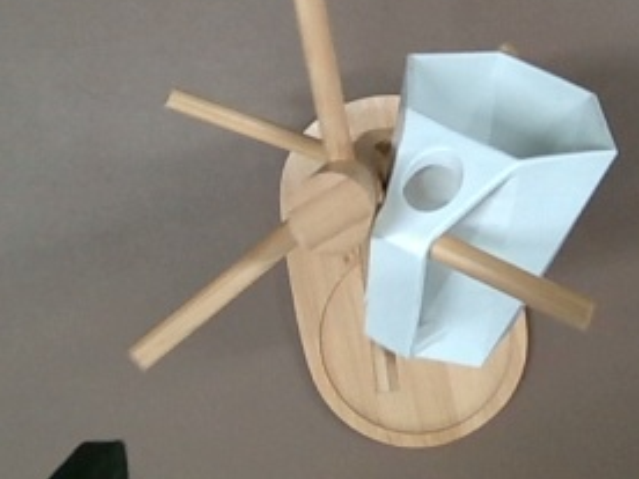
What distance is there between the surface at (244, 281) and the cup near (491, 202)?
8.8 cm
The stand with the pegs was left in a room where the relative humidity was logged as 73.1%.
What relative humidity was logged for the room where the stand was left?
73.1% relative humidity
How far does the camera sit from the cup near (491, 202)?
The camera is 29.8 cm from the cup near (491, 202).
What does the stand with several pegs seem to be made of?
It seems to be made of wood.
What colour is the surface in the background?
The background surface is greyish brown.
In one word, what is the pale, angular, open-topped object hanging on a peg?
Mug
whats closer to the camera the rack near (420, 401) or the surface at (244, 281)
Closer: the surface at (244, 281)
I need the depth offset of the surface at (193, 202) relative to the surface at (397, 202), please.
It's 27.5 cm deeper.
